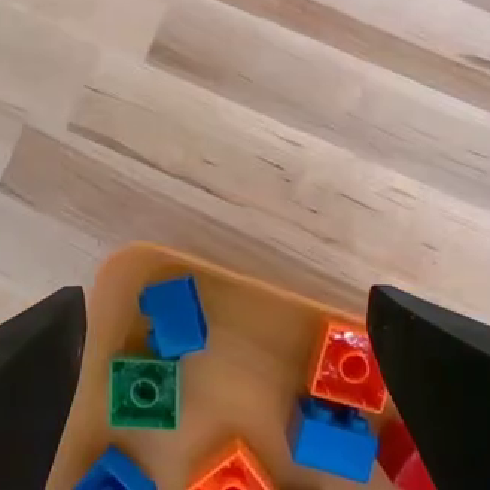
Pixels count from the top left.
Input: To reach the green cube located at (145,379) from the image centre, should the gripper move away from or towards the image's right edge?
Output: Away from
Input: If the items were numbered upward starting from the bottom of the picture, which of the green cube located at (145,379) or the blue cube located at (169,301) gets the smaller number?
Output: The green cube
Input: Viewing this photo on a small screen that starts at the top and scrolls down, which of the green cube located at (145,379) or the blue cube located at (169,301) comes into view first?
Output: The blue cube
